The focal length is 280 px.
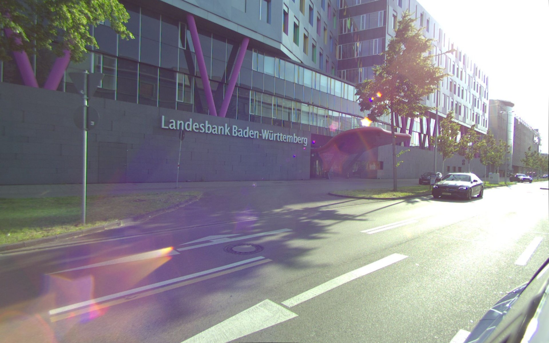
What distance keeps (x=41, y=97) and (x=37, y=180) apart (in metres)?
4.19

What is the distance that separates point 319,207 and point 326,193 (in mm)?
5869

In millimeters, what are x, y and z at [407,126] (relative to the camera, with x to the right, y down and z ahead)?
(21568, -6282, 44749)

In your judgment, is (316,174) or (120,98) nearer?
(120,98)

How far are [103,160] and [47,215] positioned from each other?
32.8 feet

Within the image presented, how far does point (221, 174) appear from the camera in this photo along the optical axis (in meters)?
22.3

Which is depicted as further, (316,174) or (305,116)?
(316,174)

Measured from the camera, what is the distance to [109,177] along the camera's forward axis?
17094mm

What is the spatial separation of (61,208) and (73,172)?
27.4 ft

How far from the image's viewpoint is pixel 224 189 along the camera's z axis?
16.5 metres

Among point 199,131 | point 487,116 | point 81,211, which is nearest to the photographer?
point 81,211

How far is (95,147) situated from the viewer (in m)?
16.6

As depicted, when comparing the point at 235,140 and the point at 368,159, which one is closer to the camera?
the point at 235,140

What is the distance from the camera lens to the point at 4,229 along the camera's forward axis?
6082 millimetres

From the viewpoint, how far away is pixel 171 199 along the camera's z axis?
11.0 meters

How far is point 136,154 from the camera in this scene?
18056mm

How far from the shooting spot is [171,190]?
1329cm

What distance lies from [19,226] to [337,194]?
13.1 m

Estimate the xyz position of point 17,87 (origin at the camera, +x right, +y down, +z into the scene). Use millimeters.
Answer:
(-12719, -3919, 14278)

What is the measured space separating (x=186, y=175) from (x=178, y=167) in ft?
13.3

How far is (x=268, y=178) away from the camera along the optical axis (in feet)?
83.9

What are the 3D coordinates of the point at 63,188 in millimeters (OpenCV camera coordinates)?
(-9950, 936, 13637)

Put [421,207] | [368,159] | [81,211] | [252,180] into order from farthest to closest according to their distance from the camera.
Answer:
[368,159] > [252,180] > [421,207] > [81,211]
